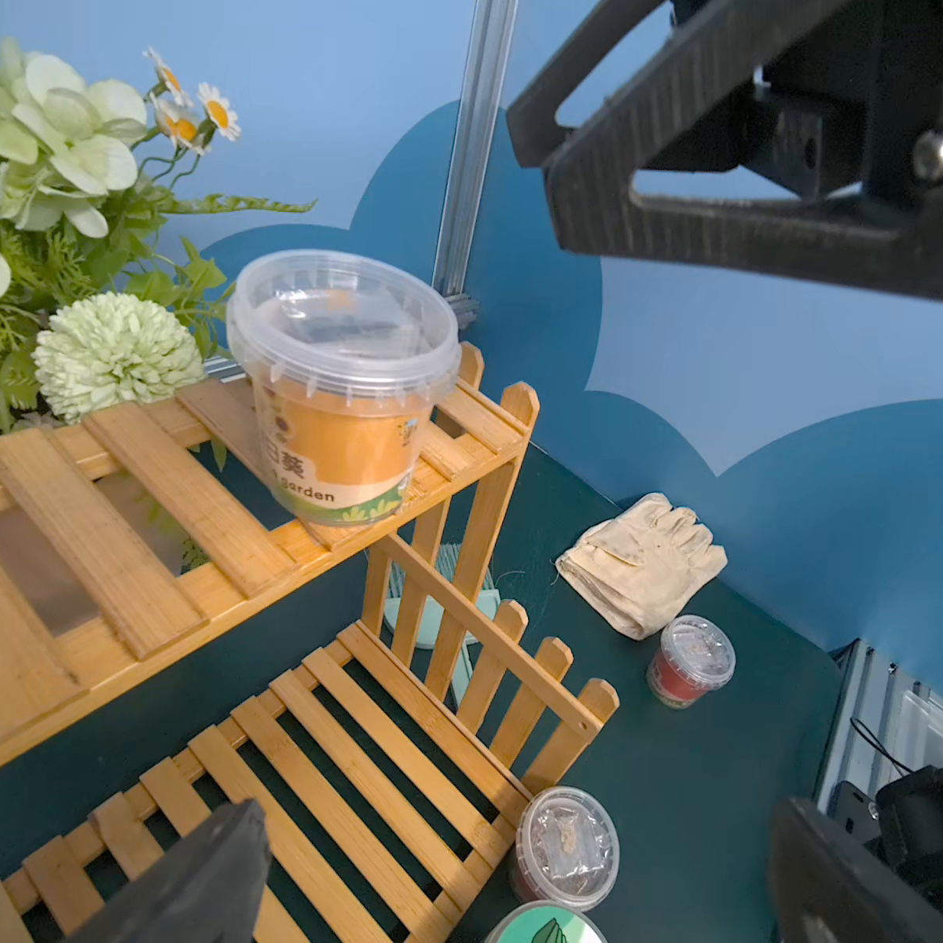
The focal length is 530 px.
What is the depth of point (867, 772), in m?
0.520
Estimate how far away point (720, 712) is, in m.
0.523
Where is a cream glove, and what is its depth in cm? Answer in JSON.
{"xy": [643, 558], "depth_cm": 61.8}
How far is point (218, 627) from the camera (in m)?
0.161
